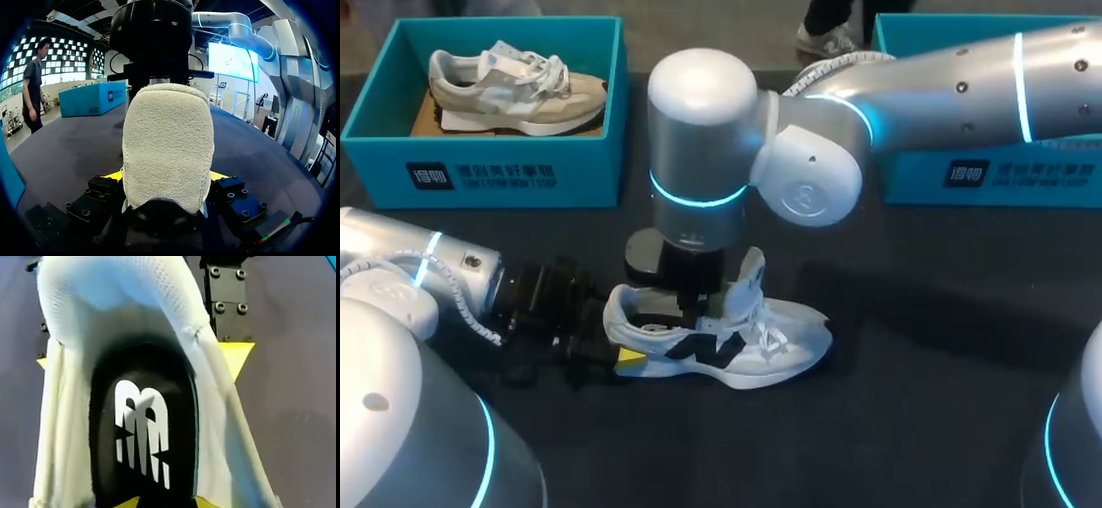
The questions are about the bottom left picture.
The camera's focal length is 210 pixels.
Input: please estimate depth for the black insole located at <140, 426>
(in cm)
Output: 10.9 centimetres
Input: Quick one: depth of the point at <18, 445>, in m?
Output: 0.143 metres
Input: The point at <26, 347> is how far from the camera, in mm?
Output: 166 millimetres
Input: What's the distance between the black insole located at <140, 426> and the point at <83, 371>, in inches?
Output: 1.7 inches
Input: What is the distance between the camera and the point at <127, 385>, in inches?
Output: 4.4 inches
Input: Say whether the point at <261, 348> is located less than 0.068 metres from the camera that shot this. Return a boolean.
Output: false
